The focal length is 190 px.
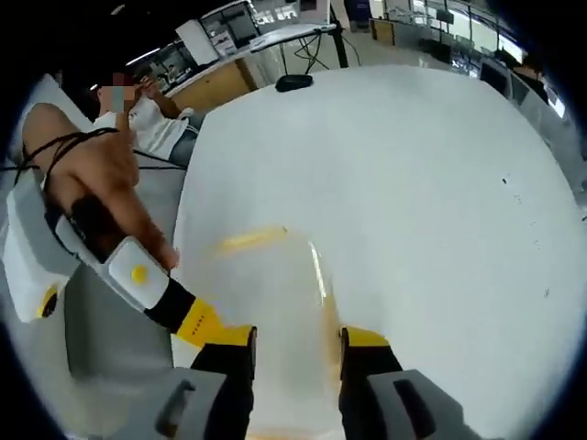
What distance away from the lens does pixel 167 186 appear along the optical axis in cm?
31.9

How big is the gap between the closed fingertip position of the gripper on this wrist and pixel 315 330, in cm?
6.9

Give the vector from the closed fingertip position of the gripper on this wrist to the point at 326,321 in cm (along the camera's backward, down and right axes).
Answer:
(-5.4, 3.3, 2.0)

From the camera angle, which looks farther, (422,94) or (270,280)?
(422,94)

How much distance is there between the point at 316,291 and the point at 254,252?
0.294ft

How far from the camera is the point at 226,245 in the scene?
0.818 feet

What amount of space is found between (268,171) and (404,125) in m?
0.253

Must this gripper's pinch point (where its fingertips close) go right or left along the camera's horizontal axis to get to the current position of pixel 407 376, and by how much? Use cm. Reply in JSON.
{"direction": "right", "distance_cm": 3.3}

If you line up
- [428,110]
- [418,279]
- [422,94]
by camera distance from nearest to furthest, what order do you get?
[418,279]
[428,110]
[422,94]

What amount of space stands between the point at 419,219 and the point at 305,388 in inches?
9.03

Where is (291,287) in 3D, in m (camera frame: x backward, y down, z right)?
(-0.206, 0.058, -0.004)

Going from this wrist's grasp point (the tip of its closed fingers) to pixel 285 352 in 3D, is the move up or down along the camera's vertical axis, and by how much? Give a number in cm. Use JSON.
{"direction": "down", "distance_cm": 6.9}

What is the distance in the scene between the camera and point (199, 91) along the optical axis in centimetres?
124.4

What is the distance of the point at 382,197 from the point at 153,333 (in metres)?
0.385

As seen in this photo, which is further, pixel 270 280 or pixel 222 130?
pixel 222 130

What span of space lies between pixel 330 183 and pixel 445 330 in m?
0.230

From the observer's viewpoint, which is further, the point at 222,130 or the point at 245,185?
the point at 222,130

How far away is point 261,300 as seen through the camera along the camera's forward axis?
20.7 centimetres

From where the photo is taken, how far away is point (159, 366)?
0.605 ft

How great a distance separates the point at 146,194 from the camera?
10.80 inches

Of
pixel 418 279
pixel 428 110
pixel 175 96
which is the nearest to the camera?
pixel 418 279

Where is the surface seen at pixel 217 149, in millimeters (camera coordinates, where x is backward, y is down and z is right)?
(-354, -177, -161)

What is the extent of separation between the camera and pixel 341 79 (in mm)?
371

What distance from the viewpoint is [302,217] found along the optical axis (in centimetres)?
23.7

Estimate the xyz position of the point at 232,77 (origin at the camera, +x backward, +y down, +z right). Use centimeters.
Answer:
(-121.0, -137.9, -54.7)

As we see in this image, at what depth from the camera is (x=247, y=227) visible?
25.2 centimetres

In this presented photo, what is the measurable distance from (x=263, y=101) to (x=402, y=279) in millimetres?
485
